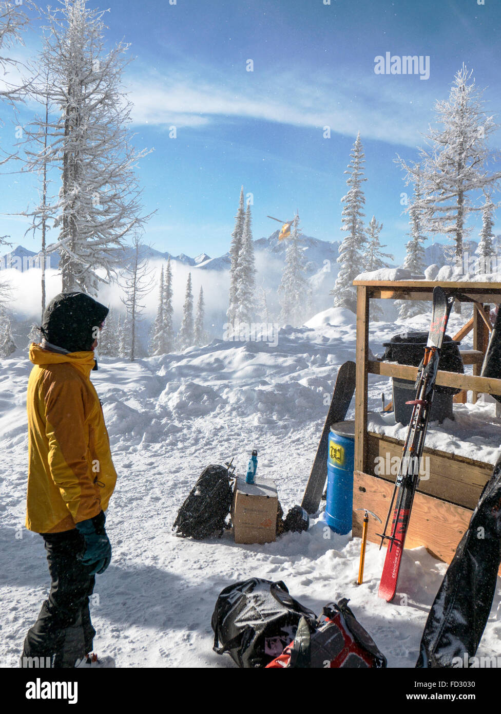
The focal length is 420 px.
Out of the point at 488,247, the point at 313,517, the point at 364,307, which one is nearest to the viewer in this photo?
the point at 364,307

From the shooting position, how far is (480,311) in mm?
6152

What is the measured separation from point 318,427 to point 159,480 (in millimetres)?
3922

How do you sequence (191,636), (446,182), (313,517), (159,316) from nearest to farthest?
1. (191,636)
2. (313,517)
3. (446,182)
4. (159,316)

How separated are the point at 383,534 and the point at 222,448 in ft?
15.7

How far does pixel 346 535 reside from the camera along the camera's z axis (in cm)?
485

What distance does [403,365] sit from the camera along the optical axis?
14.0ft

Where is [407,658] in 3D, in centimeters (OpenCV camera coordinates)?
(106, 204, 286)

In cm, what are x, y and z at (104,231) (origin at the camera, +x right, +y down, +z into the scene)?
(-614, -530, 1781)

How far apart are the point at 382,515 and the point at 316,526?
97 centimetres

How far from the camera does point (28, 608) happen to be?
3648mm

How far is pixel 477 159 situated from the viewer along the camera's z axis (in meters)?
23.6

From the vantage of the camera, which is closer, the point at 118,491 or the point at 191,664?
the point at 191,664

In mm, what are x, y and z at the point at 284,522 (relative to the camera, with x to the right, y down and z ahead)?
(408, 1975, 5051)

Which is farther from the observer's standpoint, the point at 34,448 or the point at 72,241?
the point at 72,241

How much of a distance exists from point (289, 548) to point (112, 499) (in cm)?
283

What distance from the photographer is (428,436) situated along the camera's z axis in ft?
13.9

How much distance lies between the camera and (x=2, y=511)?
5.74m

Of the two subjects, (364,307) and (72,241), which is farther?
(72,241)

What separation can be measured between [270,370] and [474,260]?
2616 cm

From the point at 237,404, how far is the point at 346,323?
14.0 metres

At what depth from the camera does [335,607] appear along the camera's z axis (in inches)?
104

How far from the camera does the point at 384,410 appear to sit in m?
5.64
